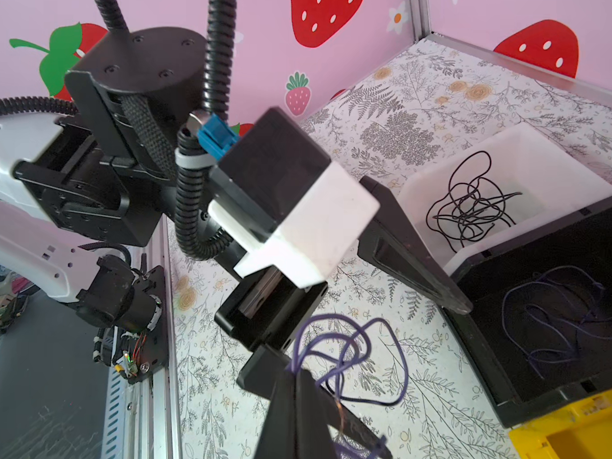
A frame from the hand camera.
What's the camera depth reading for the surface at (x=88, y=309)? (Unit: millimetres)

419 mm

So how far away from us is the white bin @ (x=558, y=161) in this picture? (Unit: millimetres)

323 mm

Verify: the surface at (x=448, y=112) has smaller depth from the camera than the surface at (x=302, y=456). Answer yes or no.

no

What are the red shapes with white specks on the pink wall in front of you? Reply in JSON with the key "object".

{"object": "strawberries"}

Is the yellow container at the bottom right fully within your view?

No, it's cut off.

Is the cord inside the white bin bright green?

No, that cord is black.

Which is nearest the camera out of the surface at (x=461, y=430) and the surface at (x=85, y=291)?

the surface at (x=461, y=430)

